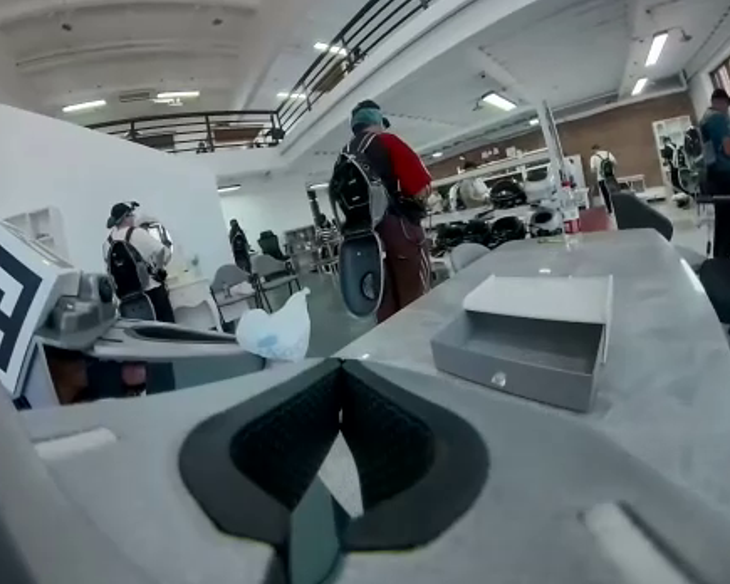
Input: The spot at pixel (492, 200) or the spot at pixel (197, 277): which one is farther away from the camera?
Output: The spot at pixel (197, 277)
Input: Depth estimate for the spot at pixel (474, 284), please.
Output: Approx. 0.73 meters
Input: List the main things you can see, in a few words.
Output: Open box, plastic bag, tables, chairs, people wearing backpacks, railing, ceiling lights
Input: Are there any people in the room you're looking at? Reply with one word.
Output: Yes
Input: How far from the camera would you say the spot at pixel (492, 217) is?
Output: Approx. 2.44 meters
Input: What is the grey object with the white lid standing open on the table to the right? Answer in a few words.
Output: An open, empty box
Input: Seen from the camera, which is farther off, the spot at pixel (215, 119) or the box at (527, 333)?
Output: The spot at pixel (215, 119)
